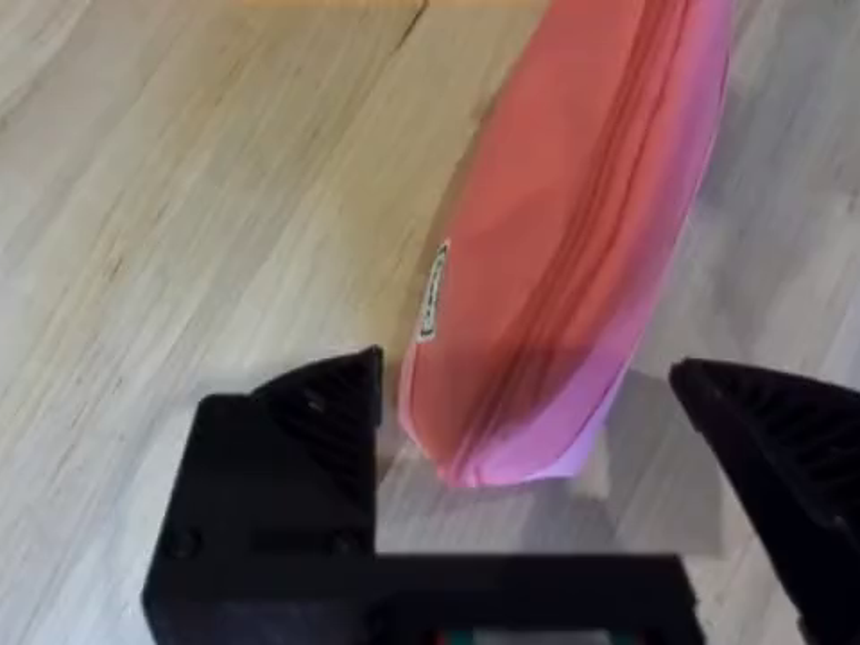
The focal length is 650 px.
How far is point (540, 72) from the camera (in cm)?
23.4
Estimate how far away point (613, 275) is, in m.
0.19
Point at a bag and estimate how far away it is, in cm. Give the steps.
Location: (595, 140)
Edges: (460, 194), (664, 269)
Size in pixels = sqrt((664 - 460)^2 + (269 - 194)^2) = 217 px
Actual size ≈ 7.3 cm
Distance from the camera = focal length * actual size / size in pixels = 650 * 7.3 / 217 = 21.9 cm
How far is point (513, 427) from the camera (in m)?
0.20
